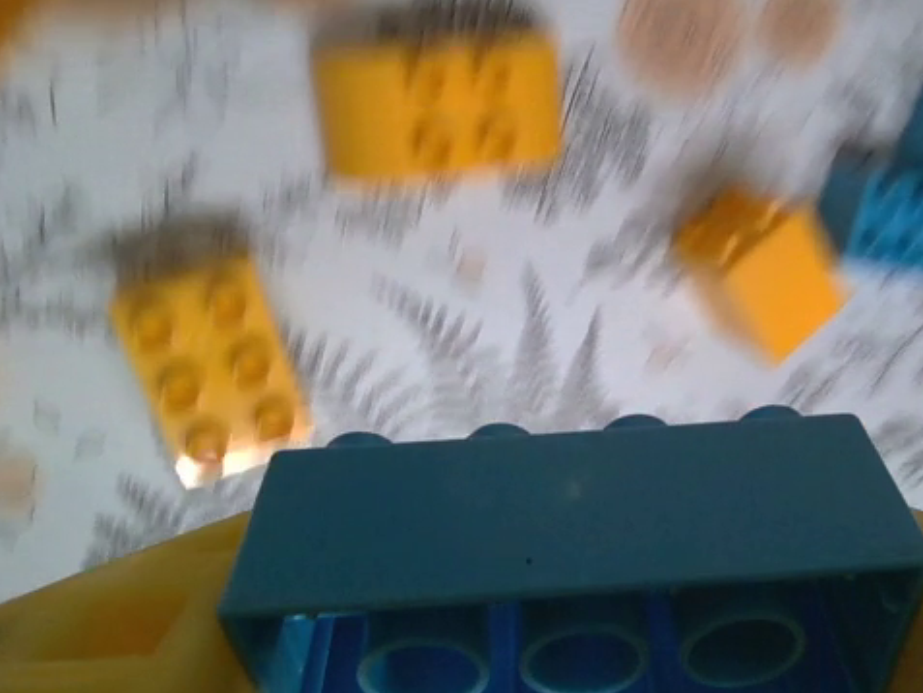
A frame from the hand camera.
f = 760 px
Q1. Held up as a printed transparency and seen from its printed side, which side of the blue brick at (637, 573) would the yellow lego at (198, 331) be on, right or left?
A1. Left

Q2. Consider two claims. First: the yellow lego at (198, 331) is farther from the lens than the blue brick at (637, 573). Second: the blue brick at (637, 573) is farther from the lens than the yellow lego at (198, 331). Which one is wrong, the first claim or the second claim?
A2. The second claim

Q3. In the image, which direction should the yellow lego at (198, 331) be nudged to increase its distance from the blue brick at (637, 573), right or left?
A3. Left

Q4. Treating the picture as a map oriented with south at the top, which is further south: the yellow lego at (198, 331) or the blue brick at (637, 573)?
A4. The yellow lego

